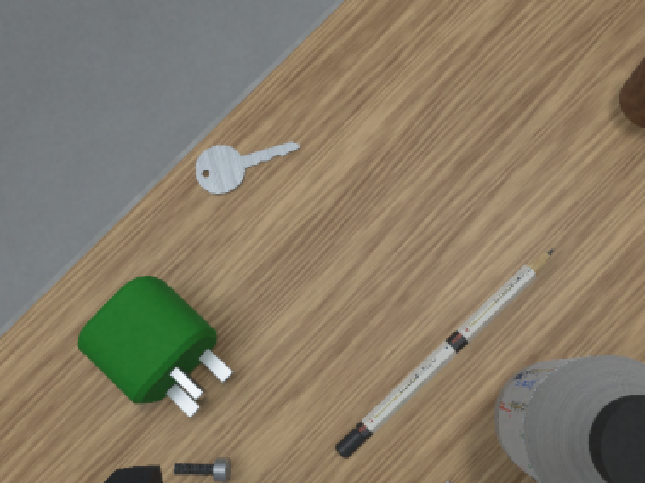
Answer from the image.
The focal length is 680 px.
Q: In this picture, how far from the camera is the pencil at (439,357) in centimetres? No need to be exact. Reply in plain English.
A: That's 31 cm.
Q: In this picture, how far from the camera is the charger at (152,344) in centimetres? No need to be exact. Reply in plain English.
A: That's 29 cm.
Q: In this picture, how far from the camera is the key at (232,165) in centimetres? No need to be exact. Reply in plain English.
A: That's 34 cm.
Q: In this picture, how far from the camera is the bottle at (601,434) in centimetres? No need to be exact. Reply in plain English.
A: That's 18 cm.
